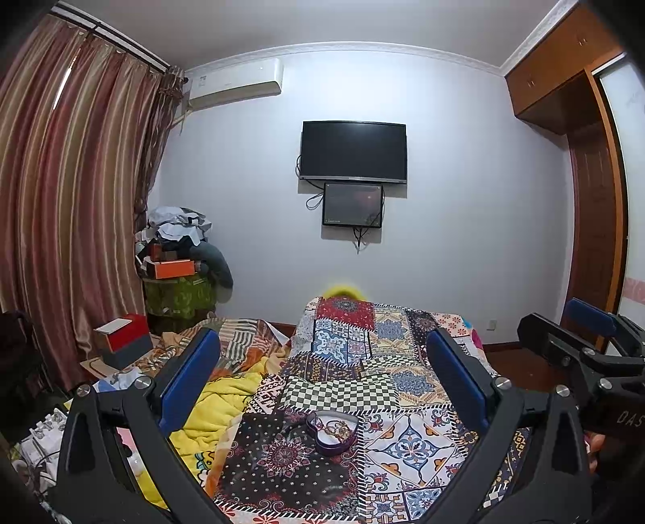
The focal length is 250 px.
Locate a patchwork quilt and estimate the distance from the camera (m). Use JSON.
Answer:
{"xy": [363, 386], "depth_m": 0.529}

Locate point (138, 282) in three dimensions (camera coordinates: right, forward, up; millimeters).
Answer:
(-1337, 1423, -166)

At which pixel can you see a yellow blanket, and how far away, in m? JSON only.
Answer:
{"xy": [217, 406], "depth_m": 0.477}

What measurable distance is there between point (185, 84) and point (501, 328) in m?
3.639

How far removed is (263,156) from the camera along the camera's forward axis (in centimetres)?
170.4

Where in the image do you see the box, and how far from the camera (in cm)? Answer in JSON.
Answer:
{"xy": [332, 432], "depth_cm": 37.6}

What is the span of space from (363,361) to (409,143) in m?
1.494

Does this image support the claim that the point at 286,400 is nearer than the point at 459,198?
Yes

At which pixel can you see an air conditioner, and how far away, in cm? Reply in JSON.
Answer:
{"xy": [236, 83], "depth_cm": 152.0}

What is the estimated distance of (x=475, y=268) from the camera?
1611 mm

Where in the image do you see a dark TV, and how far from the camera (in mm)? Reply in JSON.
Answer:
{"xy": [354, 150], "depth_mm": 1559}

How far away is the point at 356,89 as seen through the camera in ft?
5.084

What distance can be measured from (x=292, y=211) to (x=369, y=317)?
102.0cm

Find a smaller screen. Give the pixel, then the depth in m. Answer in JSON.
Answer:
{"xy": [352, 204], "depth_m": 1.602}

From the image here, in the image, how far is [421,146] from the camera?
155.3 centimetres

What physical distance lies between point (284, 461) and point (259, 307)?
5.222ft

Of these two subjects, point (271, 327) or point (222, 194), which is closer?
point (271, 327)

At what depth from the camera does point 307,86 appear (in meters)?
1.590

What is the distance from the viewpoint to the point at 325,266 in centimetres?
175.5

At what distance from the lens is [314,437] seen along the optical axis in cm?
37.7

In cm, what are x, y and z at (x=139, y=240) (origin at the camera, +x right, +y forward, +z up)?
(-143.5, 154.4, 14.5)

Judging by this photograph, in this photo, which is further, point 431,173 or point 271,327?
point 431,173

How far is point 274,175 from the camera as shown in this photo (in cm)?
171.2
